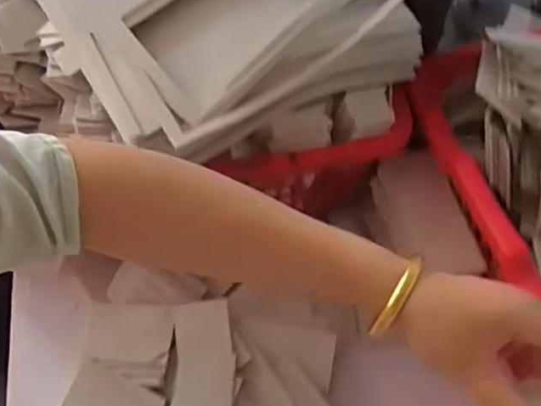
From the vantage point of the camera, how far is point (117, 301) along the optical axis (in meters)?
0.57

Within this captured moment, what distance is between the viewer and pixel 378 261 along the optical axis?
0.35m

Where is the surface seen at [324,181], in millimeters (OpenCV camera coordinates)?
(58, -23, 620)

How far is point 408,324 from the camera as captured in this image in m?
0.34

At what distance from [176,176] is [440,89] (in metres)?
0.36

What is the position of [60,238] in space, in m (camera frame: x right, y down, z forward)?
(-0.129, 0.022, 0.362)

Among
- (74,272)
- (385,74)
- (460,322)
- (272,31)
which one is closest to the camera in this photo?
(460,322)

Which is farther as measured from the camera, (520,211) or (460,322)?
(520,211)

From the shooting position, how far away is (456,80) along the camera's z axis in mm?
593

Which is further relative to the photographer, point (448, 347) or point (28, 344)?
point (28, 344)

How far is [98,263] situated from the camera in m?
0.59

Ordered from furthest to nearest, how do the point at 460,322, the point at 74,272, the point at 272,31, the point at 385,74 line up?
the point at 74,272 → the point at 385,74 → the point at 272,31 → the point at 460,322

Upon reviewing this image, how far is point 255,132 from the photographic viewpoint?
0.51m

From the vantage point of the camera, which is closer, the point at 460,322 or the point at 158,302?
the point at 460,322

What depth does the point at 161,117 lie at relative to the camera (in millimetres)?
461

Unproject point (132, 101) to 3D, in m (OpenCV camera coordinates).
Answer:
(-0.111, -0.082, 0.479)

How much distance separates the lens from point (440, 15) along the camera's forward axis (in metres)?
0.56

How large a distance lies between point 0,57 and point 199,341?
0.35 meters

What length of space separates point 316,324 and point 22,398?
0.28 meters

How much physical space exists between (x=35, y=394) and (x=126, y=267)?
14.2 cm

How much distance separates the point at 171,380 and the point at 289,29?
1.065 ft

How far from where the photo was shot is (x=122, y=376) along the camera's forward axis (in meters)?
0.54

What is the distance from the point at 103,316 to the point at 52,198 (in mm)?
252
